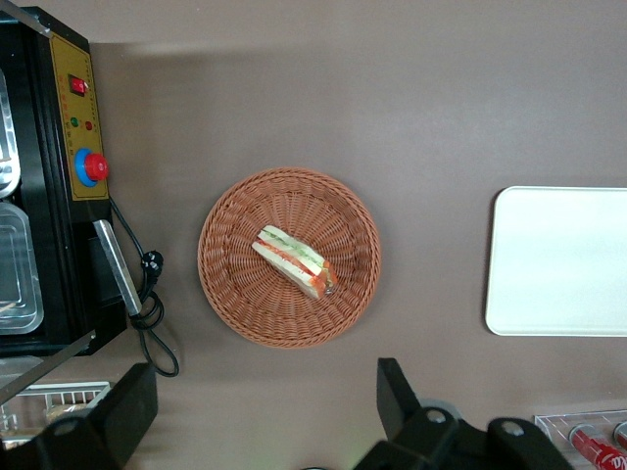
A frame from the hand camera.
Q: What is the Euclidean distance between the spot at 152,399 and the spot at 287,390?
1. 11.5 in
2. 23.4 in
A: 2. 23.4 in
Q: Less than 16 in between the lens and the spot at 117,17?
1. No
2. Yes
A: 1. No
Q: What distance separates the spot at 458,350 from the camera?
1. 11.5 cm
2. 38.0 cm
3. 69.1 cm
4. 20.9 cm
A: 3. 69.1 cm
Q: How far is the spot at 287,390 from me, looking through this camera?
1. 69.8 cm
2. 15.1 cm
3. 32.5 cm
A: 1. 69.8 cm
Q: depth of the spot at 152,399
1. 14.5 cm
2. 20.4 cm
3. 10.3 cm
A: 1. 14.5 cm
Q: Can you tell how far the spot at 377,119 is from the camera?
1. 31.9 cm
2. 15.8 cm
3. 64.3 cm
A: 3. 64.3 cm
